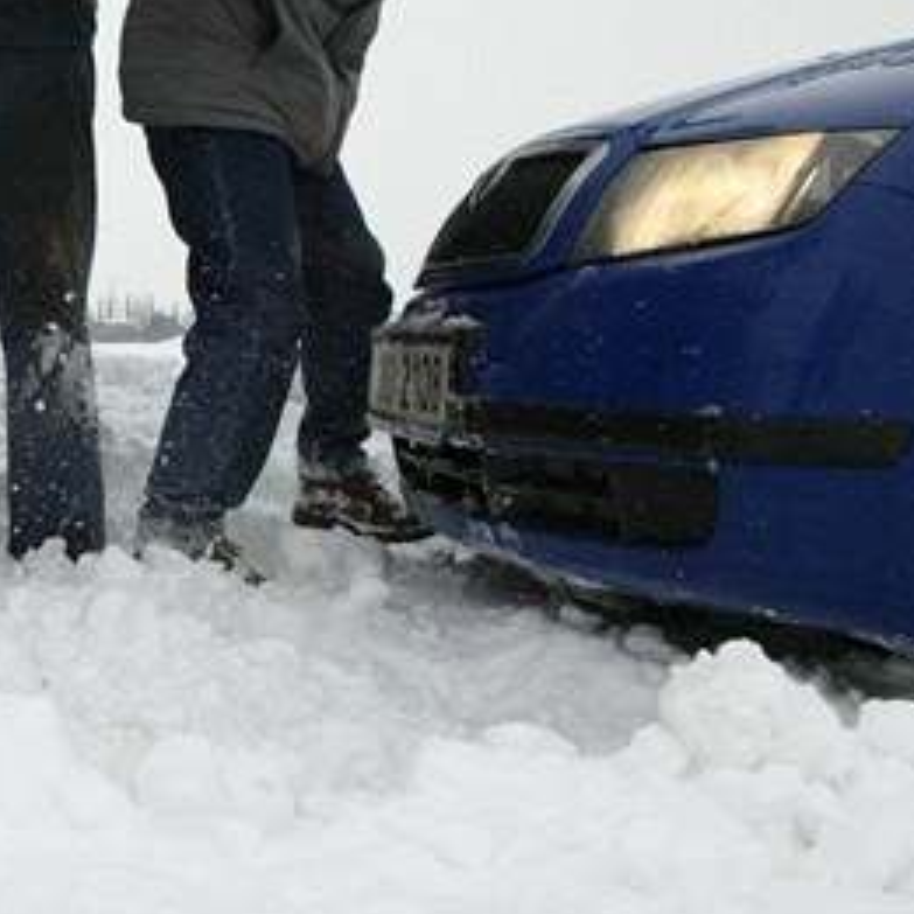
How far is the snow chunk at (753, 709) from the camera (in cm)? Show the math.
Edges: (658, 712), (841, 712)
Actual size ~ 18.0 cm
Size in pixels = 841 - 658 = 183 px
Focal length ~ 1830 px
Distance from the camera = focal length * actual size / size in pixels = 1830 * 18.0 / 183 = 180.0 cm
